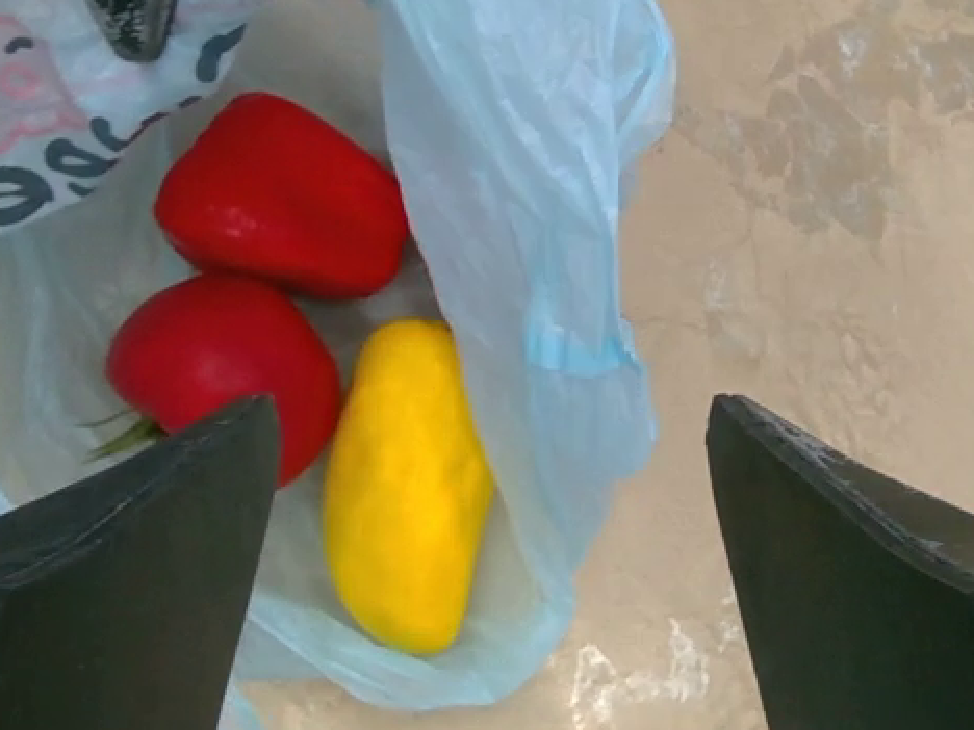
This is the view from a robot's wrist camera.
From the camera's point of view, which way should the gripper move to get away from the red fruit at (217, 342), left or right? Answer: right
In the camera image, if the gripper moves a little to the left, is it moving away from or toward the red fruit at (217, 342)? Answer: toward
